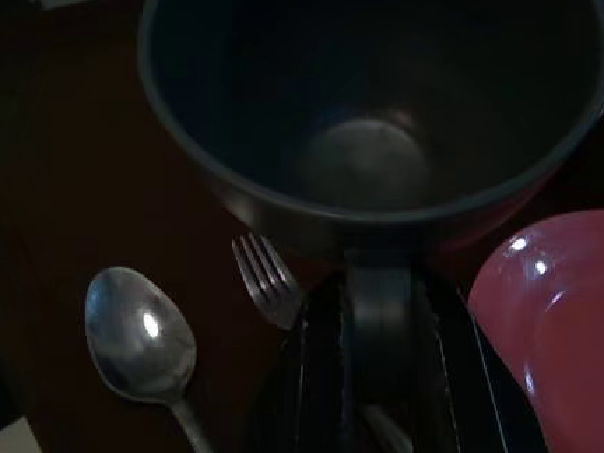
Which is closer to the camera if you compare the surface at (174, 304) and the surface at (393, 228)? surface at (393, 228)
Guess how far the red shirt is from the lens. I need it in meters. Not in frame.
depth check: the surface at (23, 401) vs the surface at (217, 20), which is farther surface at (23, 401)
